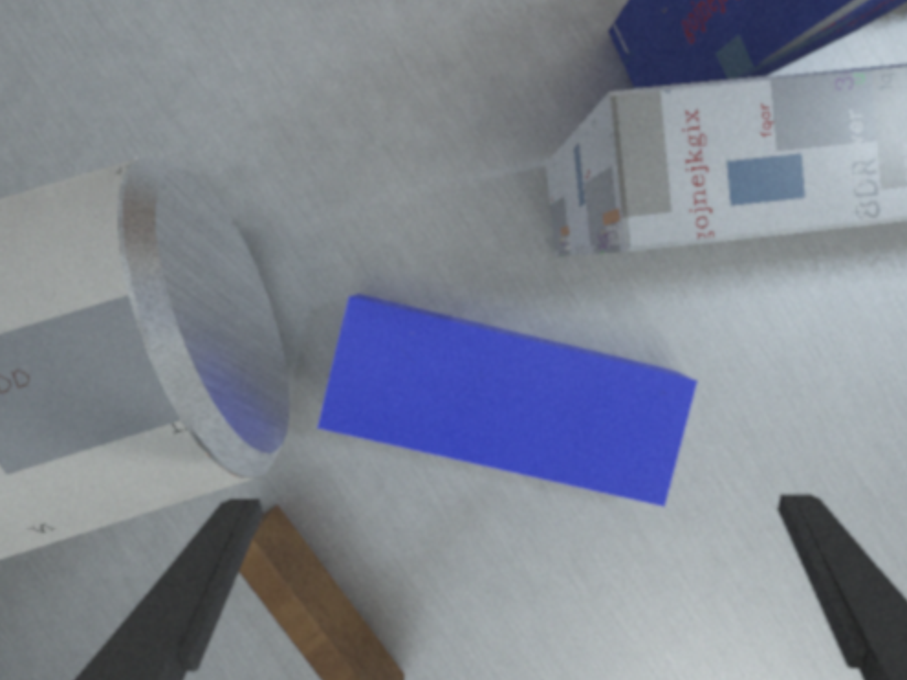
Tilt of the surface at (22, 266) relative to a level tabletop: 28 degrees
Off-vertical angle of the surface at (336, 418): 90 degrees
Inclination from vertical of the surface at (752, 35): 0 degrees
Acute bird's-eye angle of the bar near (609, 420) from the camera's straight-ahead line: 80 degrees
